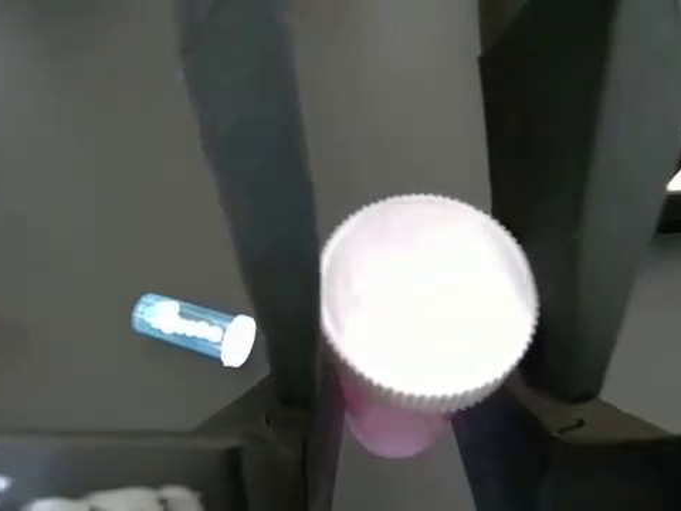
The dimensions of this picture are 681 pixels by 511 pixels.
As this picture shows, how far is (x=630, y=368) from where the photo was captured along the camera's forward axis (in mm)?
244

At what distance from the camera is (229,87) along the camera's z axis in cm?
4.6

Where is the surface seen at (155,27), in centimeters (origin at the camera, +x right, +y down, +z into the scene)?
(-15.5, -19.1, 38.5)

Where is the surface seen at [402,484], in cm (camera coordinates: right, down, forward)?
(3.0, 11.2, 22.2)

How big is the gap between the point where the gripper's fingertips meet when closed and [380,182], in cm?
20.9

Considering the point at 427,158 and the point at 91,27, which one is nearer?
the point at 427,158

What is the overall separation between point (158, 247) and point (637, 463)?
28.4cm

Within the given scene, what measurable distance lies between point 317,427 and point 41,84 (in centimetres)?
40.4

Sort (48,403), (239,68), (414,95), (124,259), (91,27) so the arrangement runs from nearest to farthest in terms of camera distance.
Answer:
(239,68), (48,403), (124,259), (414,95), (91,27)

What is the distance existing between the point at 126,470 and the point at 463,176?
296 millimetres

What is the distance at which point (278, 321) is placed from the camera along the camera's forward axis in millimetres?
51

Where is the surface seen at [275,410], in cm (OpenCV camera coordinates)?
(-0.9, 2.2, 6.4)

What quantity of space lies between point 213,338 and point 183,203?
0.334ft

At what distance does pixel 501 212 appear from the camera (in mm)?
68

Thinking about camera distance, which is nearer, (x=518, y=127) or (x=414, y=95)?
(x=518, y=127)

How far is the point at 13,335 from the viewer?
0.862ft

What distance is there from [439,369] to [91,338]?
26.0 centimetres

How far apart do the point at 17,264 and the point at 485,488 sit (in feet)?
1.008

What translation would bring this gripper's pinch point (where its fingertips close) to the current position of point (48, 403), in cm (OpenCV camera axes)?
(-16.8, 6.0, 13.6)

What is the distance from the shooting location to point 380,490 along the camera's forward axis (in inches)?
8.68

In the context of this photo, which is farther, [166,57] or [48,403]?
[166,57]

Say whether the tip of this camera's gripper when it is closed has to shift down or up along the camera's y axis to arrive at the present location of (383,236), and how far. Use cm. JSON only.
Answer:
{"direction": "up", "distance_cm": 2.1}

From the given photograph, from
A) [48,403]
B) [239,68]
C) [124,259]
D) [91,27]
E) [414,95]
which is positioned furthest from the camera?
[91,27]

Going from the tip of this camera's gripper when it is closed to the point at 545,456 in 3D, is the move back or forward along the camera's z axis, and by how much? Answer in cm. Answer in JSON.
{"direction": "back", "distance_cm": 5.1}

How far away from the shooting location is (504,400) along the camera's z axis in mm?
70

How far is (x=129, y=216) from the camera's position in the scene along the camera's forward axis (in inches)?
11.76

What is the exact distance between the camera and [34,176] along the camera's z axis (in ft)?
1.037
